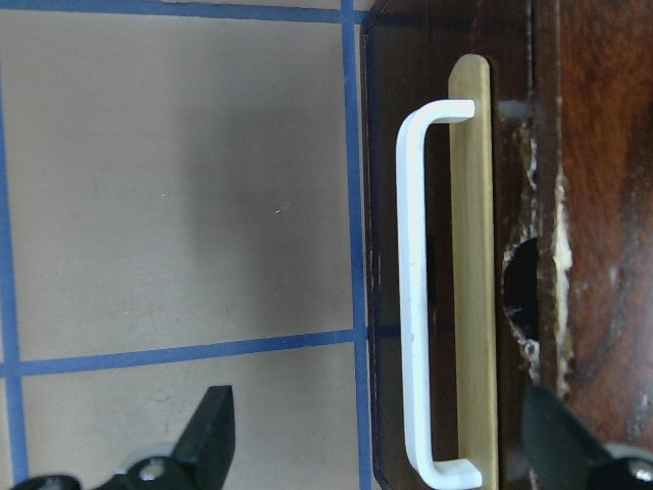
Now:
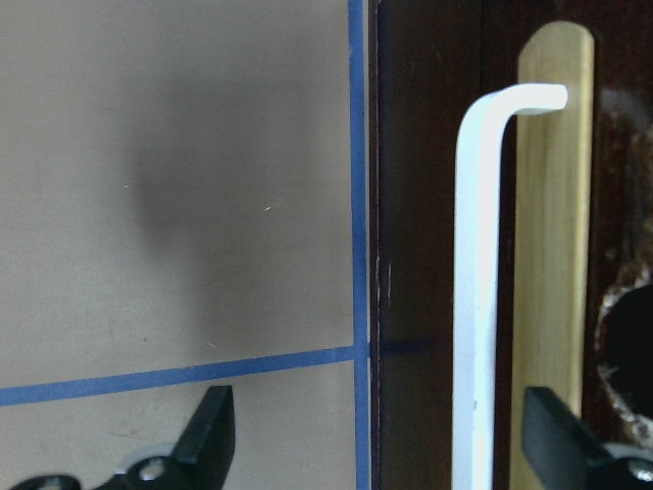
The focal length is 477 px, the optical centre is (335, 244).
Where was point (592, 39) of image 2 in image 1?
[487, 66]
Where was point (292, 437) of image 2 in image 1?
[301, 408]
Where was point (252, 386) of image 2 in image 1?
[266, 362]
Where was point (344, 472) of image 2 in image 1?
[348, 442]
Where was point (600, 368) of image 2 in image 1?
[505, 308]
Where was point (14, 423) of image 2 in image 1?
[74, 386]
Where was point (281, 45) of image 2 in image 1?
[286, 78]
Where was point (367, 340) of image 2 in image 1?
[365, 325]
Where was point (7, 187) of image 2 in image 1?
[72, 196]
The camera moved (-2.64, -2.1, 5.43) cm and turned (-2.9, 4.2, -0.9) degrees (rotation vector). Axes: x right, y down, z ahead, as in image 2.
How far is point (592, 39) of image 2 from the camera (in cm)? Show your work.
Same point in image 1: (487, 66)
Lens distortion: small
With the camera's turn undone = (487, 66) rotated by (2.9, -4.2, 0.9) degrees = (455, 44)
Parallax in x = 455 - 592 = -137 px
Pixels from centre = 455 - 335 = 120 px
Depth = (focal length * move right - pixels from centre * move ahead) / parallax = (477 * (-2.64) - 120 * 5.43) / (-137) = (-1259.28 - 651.6) / (-137) = -1910.88 / (-137) = 13.9 cm
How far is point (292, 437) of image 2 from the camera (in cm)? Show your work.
Same point in image 1: (301, 408)
Lens distortion: small
With the camera's turn undone = (301, 408) rotated by (2.9, -4.2, 0.9) degrees = (264, 382)
Parallax in y = 382 - 437 = -55 px
Pixels from centre = 382 - 244 = 138 px
Depth = (focal length * move down - pixels from centre * move ahead) / parallax = (477 * (-2.1) - 138 * 5.43) / (-55) = (-1001.7 - 749.34) / (-55) = -1751.04 / (-55) = 31.8 cm
